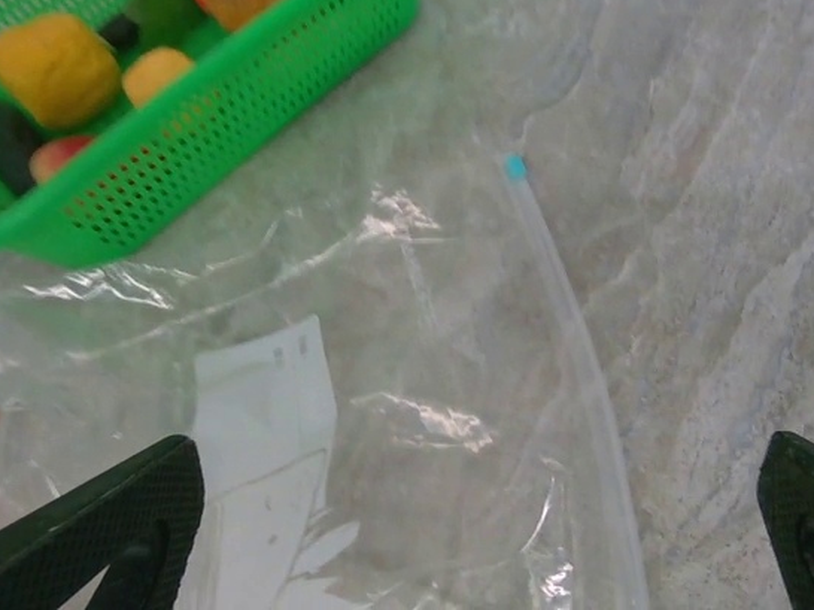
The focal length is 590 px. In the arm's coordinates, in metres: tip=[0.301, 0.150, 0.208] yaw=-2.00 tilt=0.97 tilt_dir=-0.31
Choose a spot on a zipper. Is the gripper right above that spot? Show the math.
Zipper: at (567, 327)
Going straight down, the gripper lands at: (556, 537)
Offset right in the image ≈ 0.013 m
Offset up in the image ≈ 0.099 m
Image right, in the arm's axes = (cos(yaw), sin(yaw)) = (cos(-2.00), sin(-2.00)) = (-0.416, -0.909)
Image up, in the arm's axes = (-sin(yaw), cos(yaw)) = (0.909, -0.416)
Move = offset right × image right + offset up × image up = 0.013 × (-0.416, -0.909) + 0.099 × (0.909, -0.416) = (0.085, -0.053) m
Target = tip + move = (0.301, 0.150) + (0.085, -0.053) = (0.386, 0.097) m
Length of the move = √(0.085² + (-0.053)²) = 0.100 m
Lined up (within 0.02 m)? 0.100 ≥ 0.02, so no
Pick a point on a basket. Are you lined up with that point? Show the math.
Basket: at (210, 118)
Going straight down, the gripper lands at: (556, 537)
Offset right in the image ≈ -0.183 m
Offset up in the image ≈ 0.221 m
Image right, in the arm's axes = (cos(yaw), sin(yaw)) = (cos(-2.00), sin(-2.00)) = (-0.416, -0.909)
Image up, in the arm's axes = (-sin(yaw), cos(yaw)) = (0.909, -0.416)
Move = offset right × image right + offset up × image up = -0.183 × (-0.416, -0.909) + 0.221 × (0.909, -0.416) = (0.277, 0.074) m
Target = tip + move = (0.301, 0.150) + (0.277, 0.074) = (0.578, 0.224) m
Length of the move = √(0.277² + 0.074²) = 0.287 m
Lined up (within 0.02 m)? 0.287 ≥ 0.02, so no
